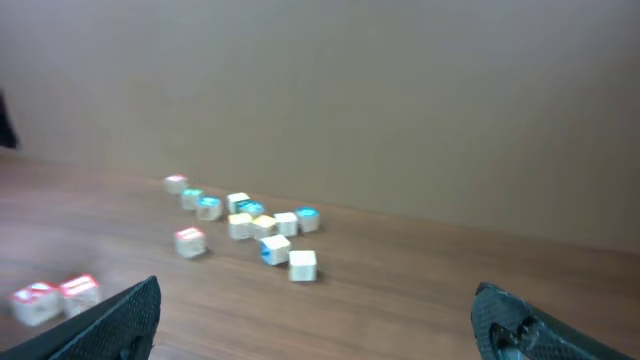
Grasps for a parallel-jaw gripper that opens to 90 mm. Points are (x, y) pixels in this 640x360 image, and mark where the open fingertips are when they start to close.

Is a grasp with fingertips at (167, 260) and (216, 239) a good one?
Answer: Yes

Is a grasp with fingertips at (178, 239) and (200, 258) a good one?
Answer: Yes

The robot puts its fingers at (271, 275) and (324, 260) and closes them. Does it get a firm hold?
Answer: Yes

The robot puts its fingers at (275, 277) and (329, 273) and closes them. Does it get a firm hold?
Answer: Yes

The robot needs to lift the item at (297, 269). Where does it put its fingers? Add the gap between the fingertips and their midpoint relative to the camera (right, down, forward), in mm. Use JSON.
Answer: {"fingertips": [[280, 270], [323, 275]], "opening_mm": 59, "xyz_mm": [-20, 125, 432]}

